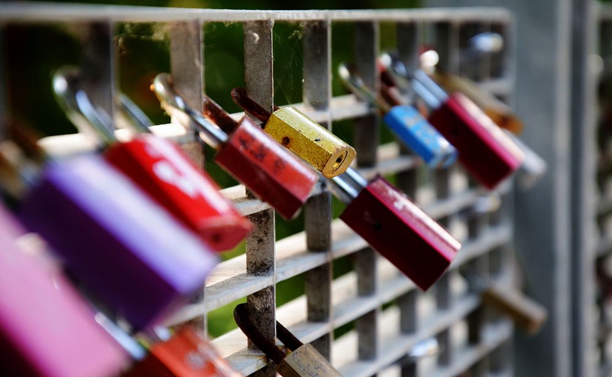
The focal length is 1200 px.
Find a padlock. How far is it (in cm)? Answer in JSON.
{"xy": [115, 239], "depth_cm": 24.0}
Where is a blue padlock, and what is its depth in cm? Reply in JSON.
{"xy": [404, 123], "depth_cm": 39.6}
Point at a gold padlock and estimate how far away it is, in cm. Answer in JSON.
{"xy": [301, 135], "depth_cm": 31.0}
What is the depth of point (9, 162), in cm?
25.1
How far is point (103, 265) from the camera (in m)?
0.242
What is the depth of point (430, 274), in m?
0.333
